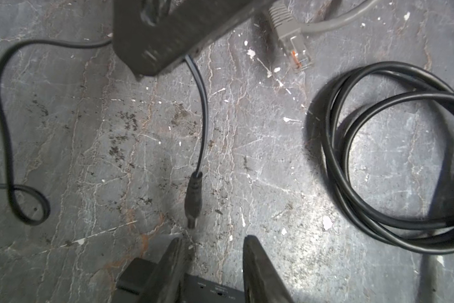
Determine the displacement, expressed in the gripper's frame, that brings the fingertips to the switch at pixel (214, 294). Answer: Right: 0.2 cm, down: 4.3 cm, forward: 0.8 cm
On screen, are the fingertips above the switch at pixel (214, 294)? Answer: Yes
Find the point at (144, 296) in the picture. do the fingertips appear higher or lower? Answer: Higher
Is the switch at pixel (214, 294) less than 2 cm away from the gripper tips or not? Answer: No
